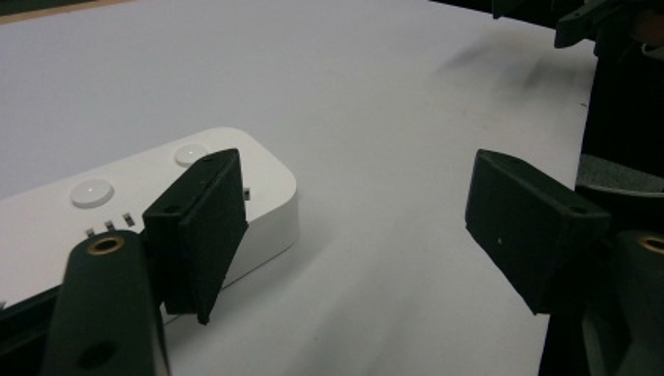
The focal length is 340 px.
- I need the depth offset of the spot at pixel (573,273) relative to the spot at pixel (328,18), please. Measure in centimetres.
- Approximately -38.1 cm
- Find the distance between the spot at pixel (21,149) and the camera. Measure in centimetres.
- Approximately 20.7 cm
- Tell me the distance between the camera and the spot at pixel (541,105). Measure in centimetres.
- Approximately 29.7 cm
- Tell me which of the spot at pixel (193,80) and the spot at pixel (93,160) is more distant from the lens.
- The spot at pixel (193,80)
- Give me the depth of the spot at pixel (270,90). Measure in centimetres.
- Approximately 28.8 cm
